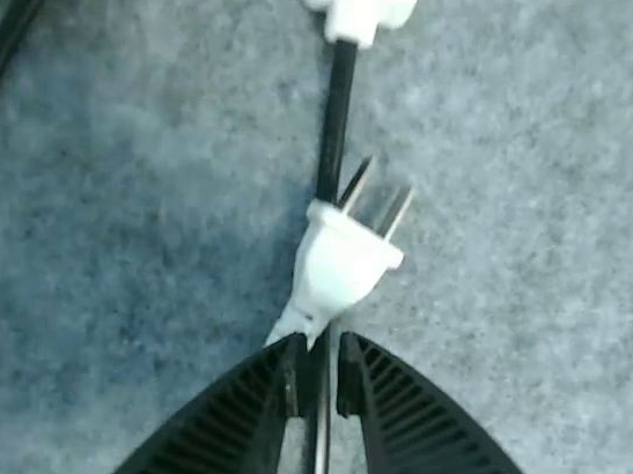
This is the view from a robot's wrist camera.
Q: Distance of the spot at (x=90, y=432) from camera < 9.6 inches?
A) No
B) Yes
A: B)
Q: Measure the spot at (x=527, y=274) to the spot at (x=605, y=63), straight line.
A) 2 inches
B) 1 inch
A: A)
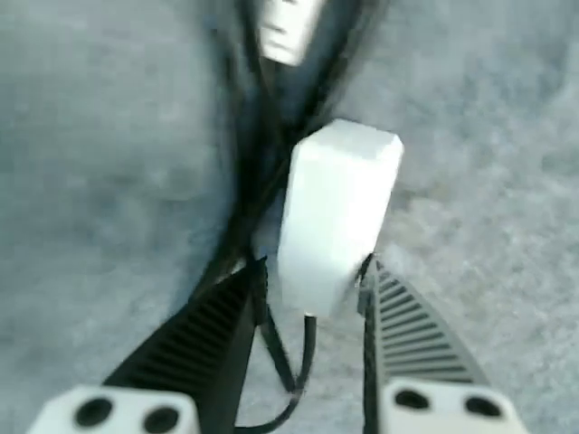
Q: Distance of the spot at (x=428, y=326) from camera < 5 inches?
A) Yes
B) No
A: A)
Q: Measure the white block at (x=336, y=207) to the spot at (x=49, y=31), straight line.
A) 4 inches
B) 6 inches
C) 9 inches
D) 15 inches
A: A)
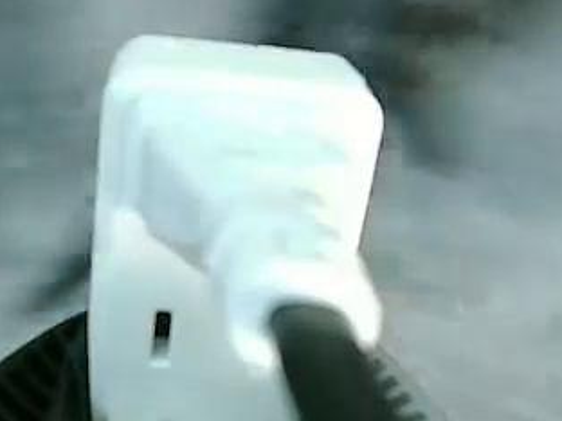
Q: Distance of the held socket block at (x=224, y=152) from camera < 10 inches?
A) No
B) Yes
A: B)
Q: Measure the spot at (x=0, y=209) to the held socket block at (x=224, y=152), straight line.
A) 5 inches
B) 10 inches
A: A)
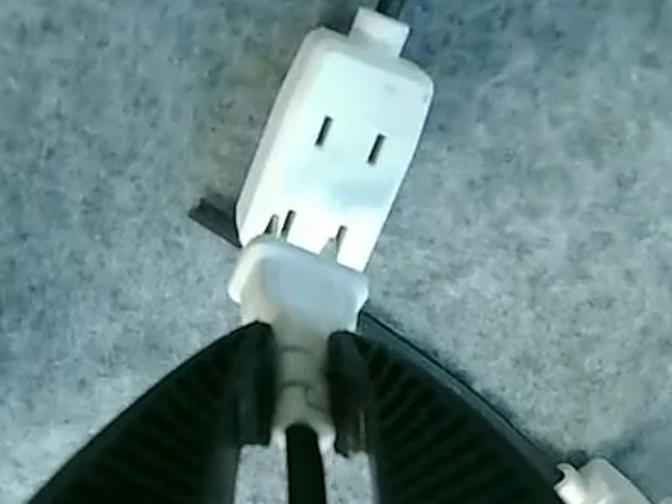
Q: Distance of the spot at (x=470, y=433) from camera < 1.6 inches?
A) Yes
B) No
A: B)
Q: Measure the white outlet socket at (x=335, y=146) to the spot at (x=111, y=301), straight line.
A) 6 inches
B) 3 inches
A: B)
